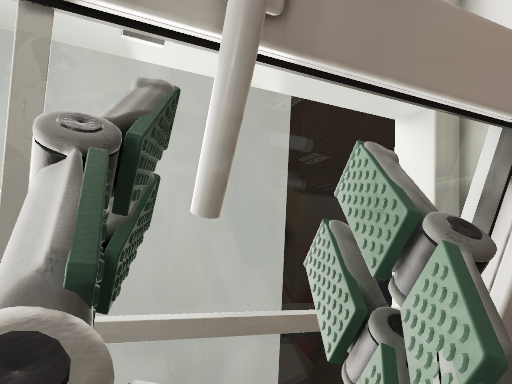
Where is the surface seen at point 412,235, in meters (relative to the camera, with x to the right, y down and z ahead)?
(0.038, 0.011, 0.106)

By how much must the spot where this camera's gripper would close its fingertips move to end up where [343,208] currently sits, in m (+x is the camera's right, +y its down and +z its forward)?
(0.030, 0.000, 0.005)

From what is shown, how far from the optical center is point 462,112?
14.70 inches

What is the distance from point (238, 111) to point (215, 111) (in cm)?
1.0

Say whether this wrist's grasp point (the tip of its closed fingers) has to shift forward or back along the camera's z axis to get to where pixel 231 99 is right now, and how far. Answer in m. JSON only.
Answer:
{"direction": "forward", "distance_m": 0.064}

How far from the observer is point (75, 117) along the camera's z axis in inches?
3.26

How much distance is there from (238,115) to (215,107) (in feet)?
0.036

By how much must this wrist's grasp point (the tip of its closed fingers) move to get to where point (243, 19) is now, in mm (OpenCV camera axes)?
(-3, -79, 56)

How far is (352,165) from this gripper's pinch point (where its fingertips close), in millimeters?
35

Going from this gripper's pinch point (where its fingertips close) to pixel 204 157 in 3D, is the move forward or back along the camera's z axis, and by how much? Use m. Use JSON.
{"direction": "forward", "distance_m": 0.073}

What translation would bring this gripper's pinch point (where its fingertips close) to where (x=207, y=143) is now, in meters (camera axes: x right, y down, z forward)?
(-0.020, -0.027, 0.071)

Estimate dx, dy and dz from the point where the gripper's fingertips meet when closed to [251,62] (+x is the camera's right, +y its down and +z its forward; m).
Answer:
(0.000, -0.062, 0.063)

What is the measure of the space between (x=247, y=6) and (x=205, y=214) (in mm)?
95

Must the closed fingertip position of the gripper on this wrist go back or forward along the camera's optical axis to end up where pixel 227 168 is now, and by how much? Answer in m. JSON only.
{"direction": "forward", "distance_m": 0.075}

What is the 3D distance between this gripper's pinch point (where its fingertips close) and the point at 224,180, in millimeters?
78

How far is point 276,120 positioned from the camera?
2.426 metres

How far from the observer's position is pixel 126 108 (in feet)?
0.321

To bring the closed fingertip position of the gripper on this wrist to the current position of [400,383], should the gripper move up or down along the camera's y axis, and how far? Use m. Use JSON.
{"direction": "down", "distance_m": 0.036}

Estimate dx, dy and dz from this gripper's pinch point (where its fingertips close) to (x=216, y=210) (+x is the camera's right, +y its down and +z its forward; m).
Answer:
(-0.017, 0.004, 0.080)

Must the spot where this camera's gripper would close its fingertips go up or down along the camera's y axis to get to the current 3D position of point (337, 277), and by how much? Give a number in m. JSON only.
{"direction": "down", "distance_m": 0.020}
